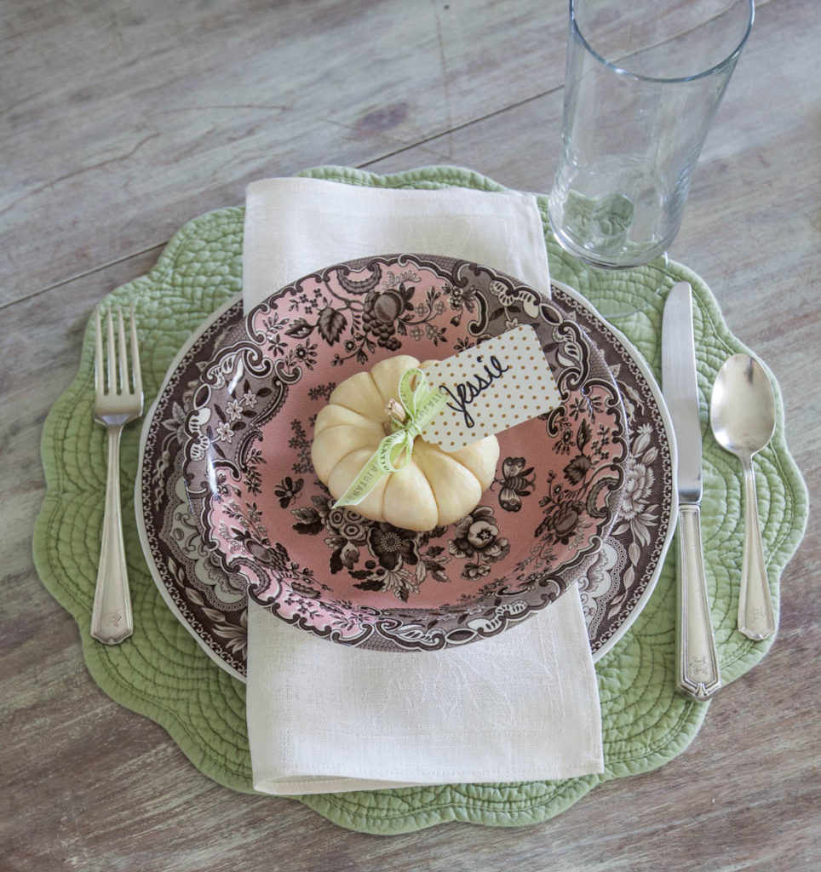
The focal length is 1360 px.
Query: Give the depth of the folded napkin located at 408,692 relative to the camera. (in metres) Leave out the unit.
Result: 0.644
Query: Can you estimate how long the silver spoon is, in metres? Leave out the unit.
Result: 0.152
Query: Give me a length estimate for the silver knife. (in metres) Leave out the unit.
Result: 0.212
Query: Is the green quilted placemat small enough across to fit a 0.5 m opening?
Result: Yes.
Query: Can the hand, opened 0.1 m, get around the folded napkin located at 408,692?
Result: No.
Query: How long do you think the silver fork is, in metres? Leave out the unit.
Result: 0.171
